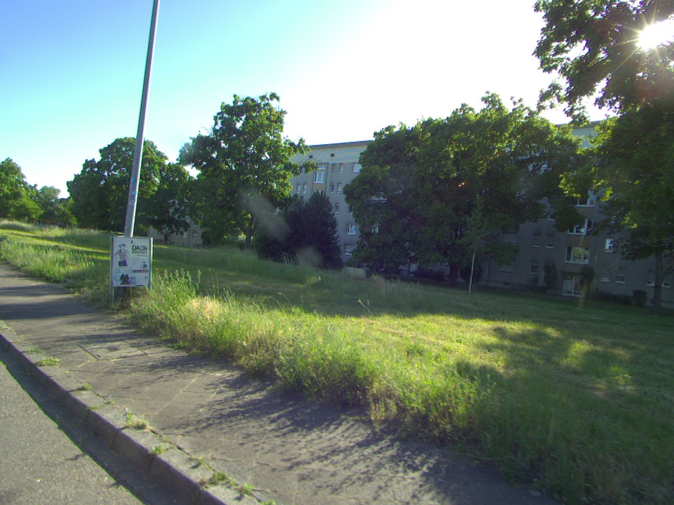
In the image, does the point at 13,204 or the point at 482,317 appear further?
the point at 13,204

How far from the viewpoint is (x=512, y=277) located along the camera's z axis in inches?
1677

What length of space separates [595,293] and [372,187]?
22.4m

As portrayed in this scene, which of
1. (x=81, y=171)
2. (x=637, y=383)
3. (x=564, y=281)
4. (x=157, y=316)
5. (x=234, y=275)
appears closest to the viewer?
(x=637, y=383)

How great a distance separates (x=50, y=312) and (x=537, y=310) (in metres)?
16.7

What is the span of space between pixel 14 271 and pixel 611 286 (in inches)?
1681

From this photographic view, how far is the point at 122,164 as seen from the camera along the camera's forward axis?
64.0m

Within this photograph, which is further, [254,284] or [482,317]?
[254,284]

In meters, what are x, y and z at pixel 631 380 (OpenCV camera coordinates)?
(4.13, 1.73, 5.60)

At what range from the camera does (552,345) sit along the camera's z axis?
26.2 feet

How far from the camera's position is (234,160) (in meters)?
27.7

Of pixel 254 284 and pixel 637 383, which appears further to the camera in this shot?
pixel 254 284

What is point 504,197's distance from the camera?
33628 mm

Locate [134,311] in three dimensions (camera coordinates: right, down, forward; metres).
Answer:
(-3.00, 0.85, 6.31)

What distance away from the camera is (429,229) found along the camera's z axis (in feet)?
93.3

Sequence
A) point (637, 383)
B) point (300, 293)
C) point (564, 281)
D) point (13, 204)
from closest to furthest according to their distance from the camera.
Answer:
1. point (637, 383)
2. point (300, 293)
3. point (564, 281)
4. point (13, 204)

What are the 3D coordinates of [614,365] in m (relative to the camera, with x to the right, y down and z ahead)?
(4.47, 1.75, 6.43)

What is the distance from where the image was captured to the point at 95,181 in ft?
205

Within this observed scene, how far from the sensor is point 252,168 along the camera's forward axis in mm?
32208

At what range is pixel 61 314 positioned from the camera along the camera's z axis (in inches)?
281

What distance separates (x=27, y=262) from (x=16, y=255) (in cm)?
306

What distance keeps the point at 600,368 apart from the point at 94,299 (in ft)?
29.9

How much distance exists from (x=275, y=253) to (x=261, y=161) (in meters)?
14.2
